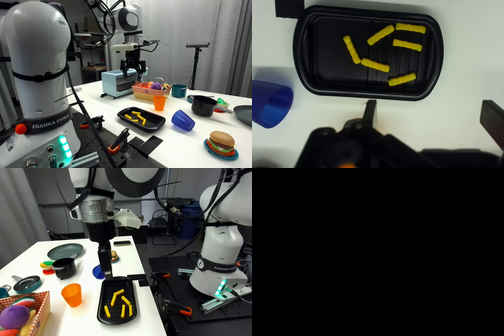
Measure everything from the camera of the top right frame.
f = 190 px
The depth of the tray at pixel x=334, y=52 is 36.2 centimeters.
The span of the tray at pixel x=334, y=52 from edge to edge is 15.5 centimeters.
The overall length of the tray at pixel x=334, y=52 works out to 26.2 centimeters.
